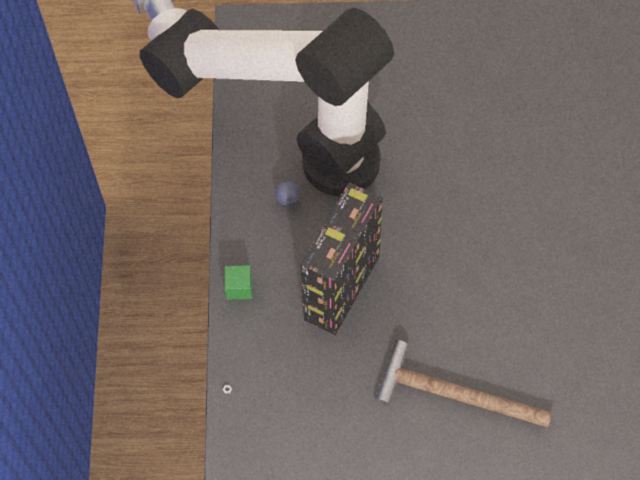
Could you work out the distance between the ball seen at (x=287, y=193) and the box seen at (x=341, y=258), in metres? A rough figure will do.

0.3

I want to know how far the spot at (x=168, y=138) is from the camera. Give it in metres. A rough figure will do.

3.4

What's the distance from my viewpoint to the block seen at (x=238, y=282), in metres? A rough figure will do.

2.3

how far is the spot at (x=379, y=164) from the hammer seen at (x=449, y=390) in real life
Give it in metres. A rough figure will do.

0.4

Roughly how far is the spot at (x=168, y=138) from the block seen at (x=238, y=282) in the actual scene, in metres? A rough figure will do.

1.2

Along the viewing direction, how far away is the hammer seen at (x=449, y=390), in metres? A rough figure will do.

2.2

